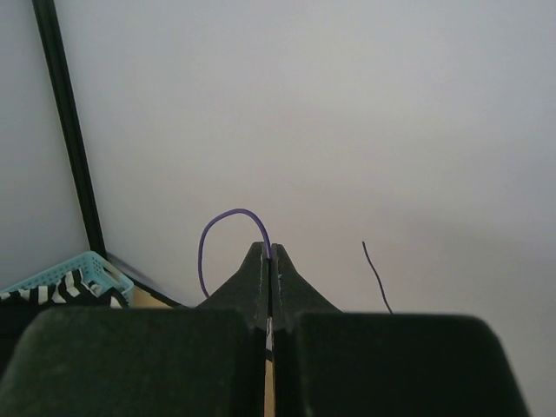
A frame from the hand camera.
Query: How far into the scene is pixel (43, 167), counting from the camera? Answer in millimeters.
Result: 811 mm or so.
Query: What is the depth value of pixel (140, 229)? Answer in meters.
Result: It's 0.887 m away.
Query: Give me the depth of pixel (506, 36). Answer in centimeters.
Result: 38.2 cm, roughly.
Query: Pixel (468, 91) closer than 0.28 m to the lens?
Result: no
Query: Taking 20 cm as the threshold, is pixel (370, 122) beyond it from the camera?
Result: yes
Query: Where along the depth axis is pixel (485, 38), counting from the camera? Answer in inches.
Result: The camera is 15.4 in from pixel (485, 38).
